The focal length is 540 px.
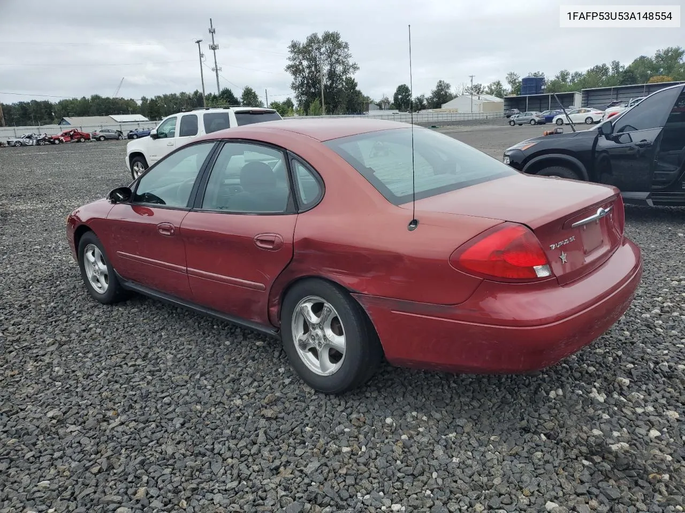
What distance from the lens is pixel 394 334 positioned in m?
2.67

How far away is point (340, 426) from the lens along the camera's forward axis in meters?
2.81

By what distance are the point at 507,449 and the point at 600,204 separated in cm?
136

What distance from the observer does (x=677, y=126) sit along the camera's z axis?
20.9 ft

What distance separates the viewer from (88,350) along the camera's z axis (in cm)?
387

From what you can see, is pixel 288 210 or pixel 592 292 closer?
pixel 592 292

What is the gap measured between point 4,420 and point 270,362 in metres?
1.53

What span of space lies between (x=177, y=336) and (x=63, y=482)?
162 centimetres

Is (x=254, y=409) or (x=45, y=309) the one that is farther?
(x=45, y=309)

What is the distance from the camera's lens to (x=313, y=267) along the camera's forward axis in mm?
2883

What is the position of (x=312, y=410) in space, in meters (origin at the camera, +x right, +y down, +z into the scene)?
(-0.17, 0.85, 2.97)

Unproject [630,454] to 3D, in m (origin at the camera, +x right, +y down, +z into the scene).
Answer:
(1.30, 0.90, 2.46)

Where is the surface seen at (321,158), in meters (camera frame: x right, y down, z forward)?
(-0.12, -0.55, 3.06)

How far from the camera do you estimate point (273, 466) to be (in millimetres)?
2523

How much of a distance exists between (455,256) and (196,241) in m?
1.86

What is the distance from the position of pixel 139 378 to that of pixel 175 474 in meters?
1.09

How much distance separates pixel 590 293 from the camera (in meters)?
2.57

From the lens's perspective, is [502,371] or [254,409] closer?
[502,371]

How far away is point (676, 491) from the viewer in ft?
7.27

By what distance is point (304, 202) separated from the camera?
3043mm

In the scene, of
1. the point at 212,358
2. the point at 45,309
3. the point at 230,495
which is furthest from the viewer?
the point at 45,309

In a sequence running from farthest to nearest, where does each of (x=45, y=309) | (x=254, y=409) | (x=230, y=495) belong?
(x=45, y=309)
(x=254, y=409)
(x=230, y=495)

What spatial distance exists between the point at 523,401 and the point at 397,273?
3.49 ft
